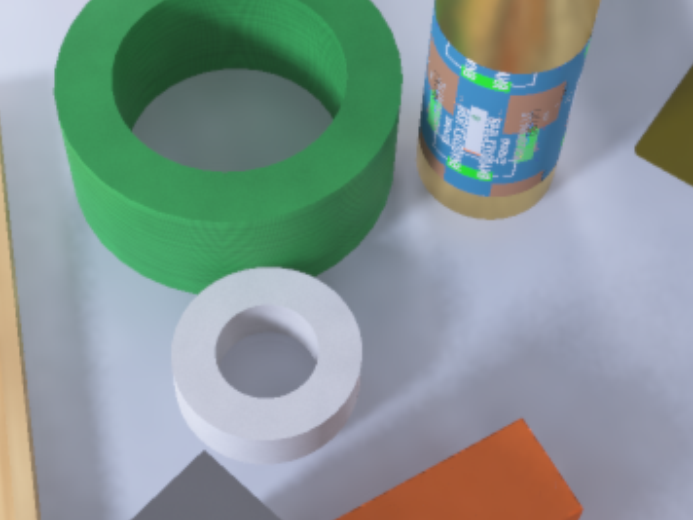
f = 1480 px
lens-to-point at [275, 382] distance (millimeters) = 478
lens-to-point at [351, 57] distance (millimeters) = 483
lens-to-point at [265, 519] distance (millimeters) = 389
